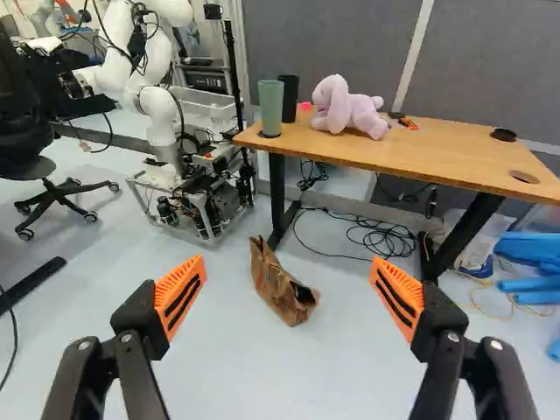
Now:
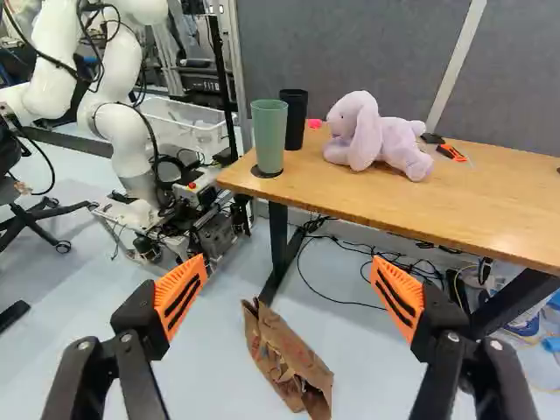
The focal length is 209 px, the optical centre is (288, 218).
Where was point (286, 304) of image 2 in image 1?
[284, 257]
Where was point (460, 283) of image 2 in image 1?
[429, 242]
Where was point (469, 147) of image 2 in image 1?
[424, 121]
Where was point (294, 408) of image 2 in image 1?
[290, 322]
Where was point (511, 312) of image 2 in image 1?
[458, 247]
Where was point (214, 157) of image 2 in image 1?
[224, 134]
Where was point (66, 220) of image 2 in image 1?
[90, 197]
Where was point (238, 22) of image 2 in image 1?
[244, 21]
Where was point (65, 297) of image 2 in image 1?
[96, 254]
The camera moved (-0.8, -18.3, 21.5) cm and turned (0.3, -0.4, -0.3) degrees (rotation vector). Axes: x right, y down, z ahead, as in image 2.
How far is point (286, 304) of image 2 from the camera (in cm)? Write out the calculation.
Same point in image 1: (284, 257)
Lens distortion: small
Corrected for the turn = (284, 257) rotated by (-0.3, 0.4, 0.3) degrees = (285, 258)
Parallax in y = 258 - 304 = -46 px
Pixels from centre = 258 - 218 = 40 px
Depth = (focal length · move down - pixels from centre · move ahead) / parallax = (209 · (-18.3) - 40 · 21.5) / (-46) = (-3824.7 - 860) / (-46) = -4684.7 / (-46) = 101.8 cm
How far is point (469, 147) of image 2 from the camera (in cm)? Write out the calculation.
Same point in image 1: (424, 121)
Lens distortion: small
Corrected for the turn = (424, 121) rotated by (-0.3, 0.4, 0.3) degrees = (426, 123)
Parallax in x = 426 - 469 = -43 px
Pixels from centre = 426 - 288 = 138 px
Depth = (focal length · move right - pixels from centre · move ahead) / parallax = (209 · (-0.8) - 138 · 21.5) / (-43) = (-167.2 - 2967) / (-43) = -3134.2 / (-43) = 72.9 cm
